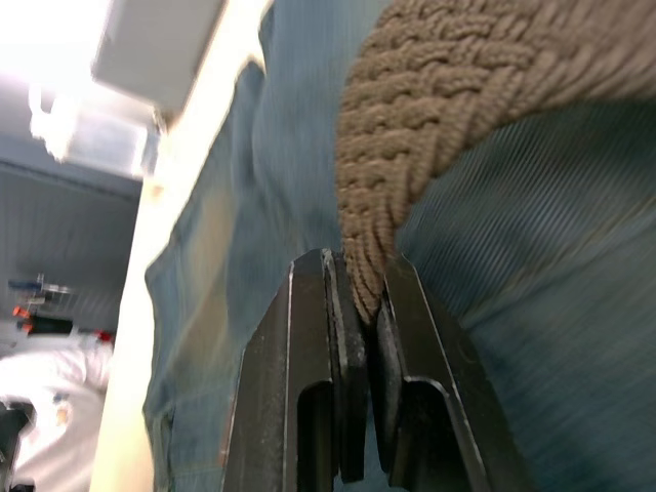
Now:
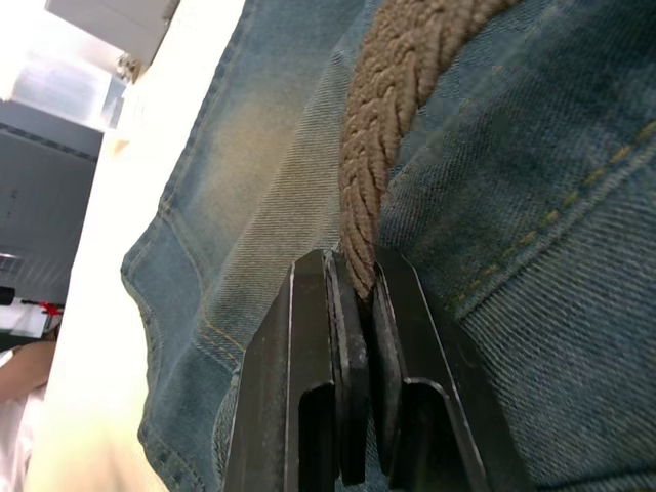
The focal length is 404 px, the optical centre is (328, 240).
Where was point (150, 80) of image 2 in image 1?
[180, 132]
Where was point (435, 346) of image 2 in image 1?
on the gripper
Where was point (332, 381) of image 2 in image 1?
on the gripper
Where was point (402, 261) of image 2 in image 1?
on the gripper
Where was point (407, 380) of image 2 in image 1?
on the gripper
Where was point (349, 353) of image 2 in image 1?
on the gripper
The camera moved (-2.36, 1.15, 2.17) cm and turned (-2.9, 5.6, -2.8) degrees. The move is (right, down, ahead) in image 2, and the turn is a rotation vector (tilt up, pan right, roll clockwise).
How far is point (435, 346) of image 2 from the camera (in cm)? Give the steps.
In image 1: it moves with the camera, so can't triangulate
Depth by eye ≈ 6.2 cm
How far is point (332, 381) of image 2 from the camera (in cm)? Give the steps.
In image 1: it moves with the camera, so can't triangulate
Depth by eye ≈ 5.7 cm
